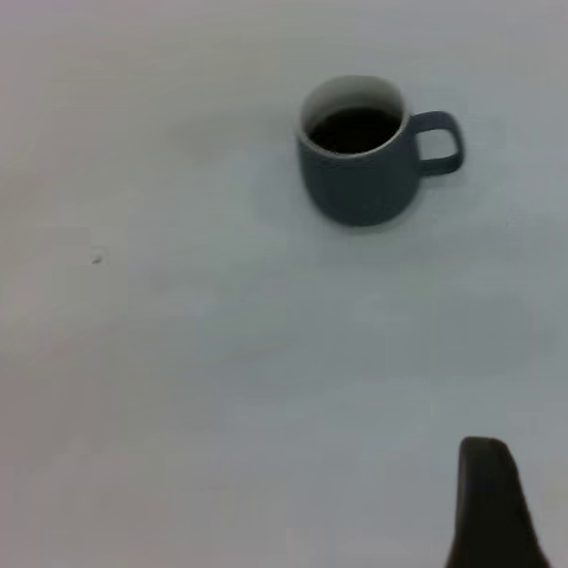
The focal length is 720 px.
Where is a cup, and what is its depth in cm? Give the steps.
Pixel: (363, 168)
Endpoints: (324, 83), (412, 198)
Size in pixels = √((412 - 324)² + (198 - 83)²) = 145 px
Real size ≈ 11.0 cm
Distance = focal length × real size / size in pixels = 720 × 11.0 / 145 = 54.6 cm
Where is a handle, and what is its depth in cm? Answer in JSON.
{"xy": [427, 121], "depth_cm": 58.7}
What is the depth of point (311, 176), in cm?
53.8
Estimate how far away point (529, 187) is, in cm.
57.3
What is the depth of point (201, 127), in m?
0.632
